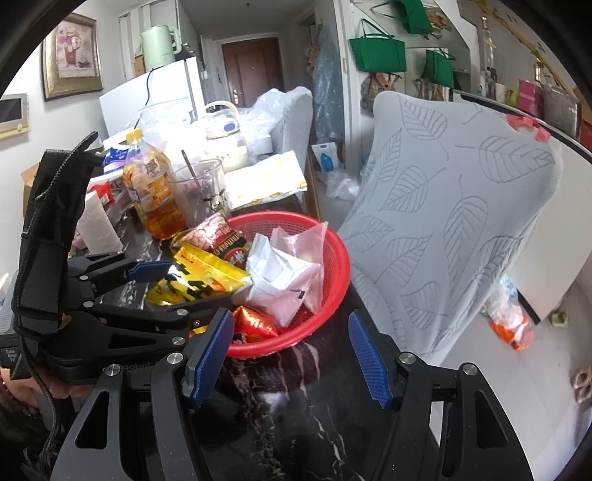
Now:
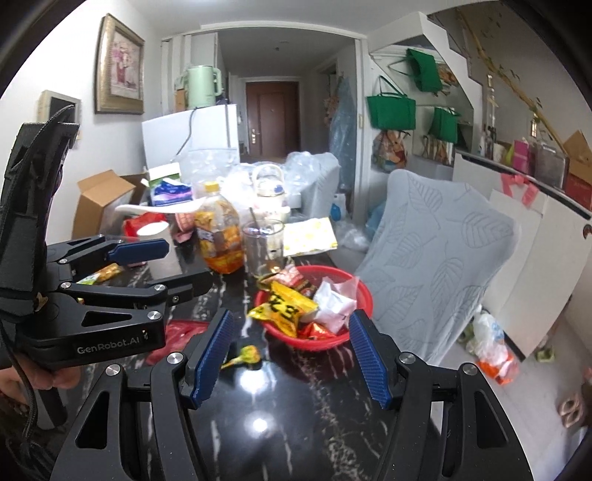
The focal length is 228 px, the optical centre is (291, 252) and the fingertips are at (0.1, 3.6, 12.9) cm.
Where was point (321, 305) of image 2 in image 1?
[255, 275]
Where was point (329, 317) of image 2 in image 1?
[269, 296]
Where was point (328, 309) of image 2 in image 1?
[267, 282]
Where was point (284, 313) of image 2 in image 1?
[186, 295]
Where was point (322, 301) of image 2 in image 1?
[256, 269]
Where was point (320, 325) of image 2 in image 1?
[256, 310]
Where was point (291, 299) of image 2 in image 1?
[205, 269]
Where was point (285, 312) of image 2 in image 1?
[186, 293]
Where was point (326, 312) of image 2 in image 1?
[263, 289]
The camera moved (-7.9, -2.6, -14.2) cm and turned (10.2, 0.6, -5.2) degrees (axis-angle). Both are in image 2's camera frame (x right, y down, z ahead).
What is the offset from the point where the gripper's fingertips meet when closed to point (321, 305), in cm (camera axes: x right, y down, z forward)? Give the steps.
Match in image 1: (255, 275)
Lens distortion: small
Without the rotation = (255, 275) rotated by (-10.2, -0.6, 5.2) degrees = (247, 314)
Shift in x = 247 - 321 = -74 px
Pixels from centre = 247 - 291 = -44 px
Depth = (focal length * move right - pixels from centre * move ahead) / shift = (228 * (-7.9) - (-44) * (-14.2)) / (-74) = (-1801.2 - 624.8) / (-74) = -2426 / (-74) = 32.8 cm
Right of the camera = (x - centre x) * depth / focal length = (321 - 291) * 32.8 / 228 = 4.3 cm
Down from the camera = (y - centre y) * depth / focal length = (305 - 252) * 32.8 / 228 = 7.6 cm
Offset = (right, down, depth) - fingertips = (4.3, 7.6, 32.8) - (0.1, 3.6, 12.9) = (4.2, 4.0, 19.9) cm
Between the fingers? no
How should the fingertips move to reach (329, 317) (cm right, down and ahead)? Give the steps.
Match in image 1: (269, 296)
Lens distortion: small
Without the rotation = (269, 296) rotated by (-10.2, -0.6, 5.2) degrees = (259, 338)
Shift in x = 259 - 329 = -70 px
Pixels from centre = 259 - 291 = -32 px
Depth = (focal length * move right - pixels from centre * move ahead) / shift = (228 * (-7.9) - (-32) * (-14.2)) / (-70) = (-1801.2 - 454.4) / (-70) = -2255.6 / (-70) = 32.2 cm
Right of the camera: about 5.6 cm
Down from the camera: about 9.4 cm
Offset = (right, down, depth) - fingertips = (5.6, 9.4, 32.2) - (0.1, 3.6, 12.9) = (5.5, 5.8, 19.3) cm
Between the fingers? no
